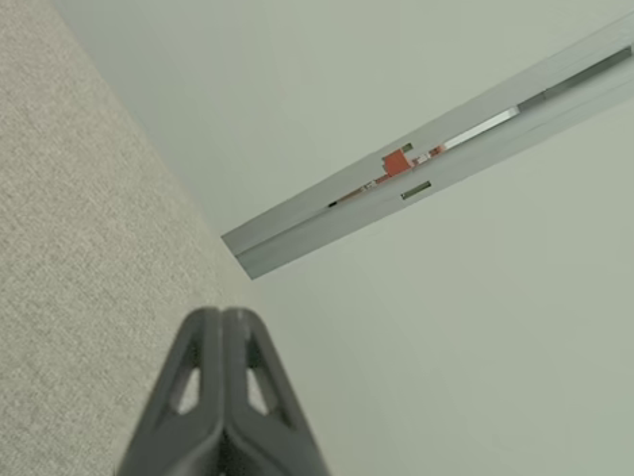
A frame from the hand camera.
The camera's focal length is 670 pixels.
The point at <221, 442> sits 3.0 inches from the camera.
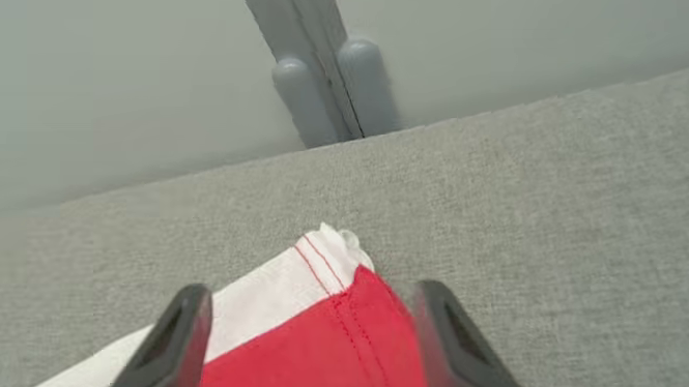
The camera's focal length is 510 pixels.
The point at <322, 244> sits 8.4 inches from the camera.
